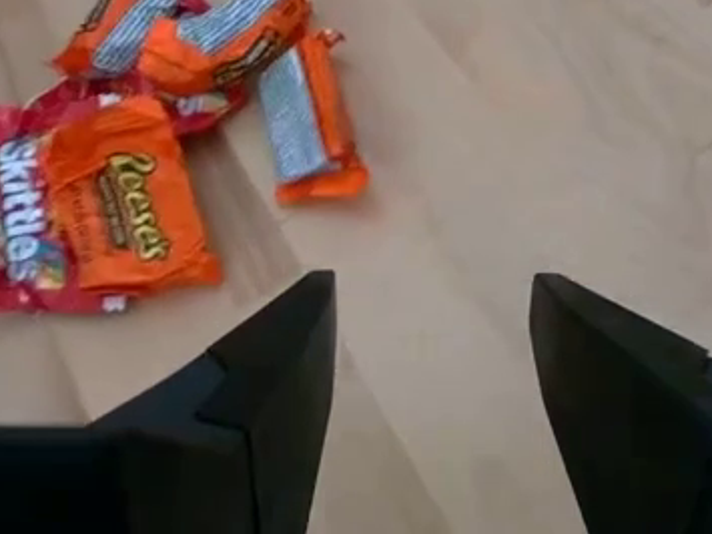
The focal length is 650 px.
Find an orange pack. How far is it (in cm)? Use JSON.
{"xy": [121, 195], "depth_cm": 23.8}
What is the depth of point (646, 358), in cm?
7.3
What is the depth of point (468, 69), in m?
0.26
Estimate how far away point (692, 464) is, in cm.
6.1
